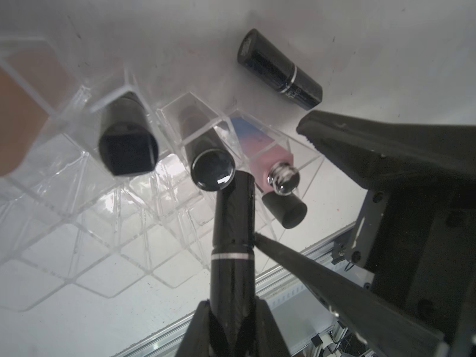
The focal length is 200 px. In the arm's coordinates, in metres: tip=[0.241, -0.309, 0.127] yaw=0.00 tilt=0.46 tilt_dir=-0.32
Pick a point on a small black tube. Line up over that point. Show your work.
Small black tube: pixel (261, 57)
Where the gripper would land: (173, 184)
Error right in the picture: about 0.070 m
Error up in the picture: about 0.089 m
Picture right, in the arm's axes = (cos(yaw), sin(yaw)) = (cos(0.00), sin(0.00)) = (1.000, 0.000)
Picture up, in the arm's axes = (-sin(yaw), cos(yaw)) = (0.000, 1.000)
Move = error right * picture right + error up * picture up = 0.070 * (1.000, 0.000) + 0.089 * (0.000, 1.000) = (0.070, 0.089) m
Target = tip + move = (0.241, -0.309) + (0.070, 0.089) = (0.311, -0.220) m
Distance to move = sqrt(0.070^2 + 0.089^2) = 0.113 m
Lined up already (within 0.02 m)? 0.113 >= 0.02, so no
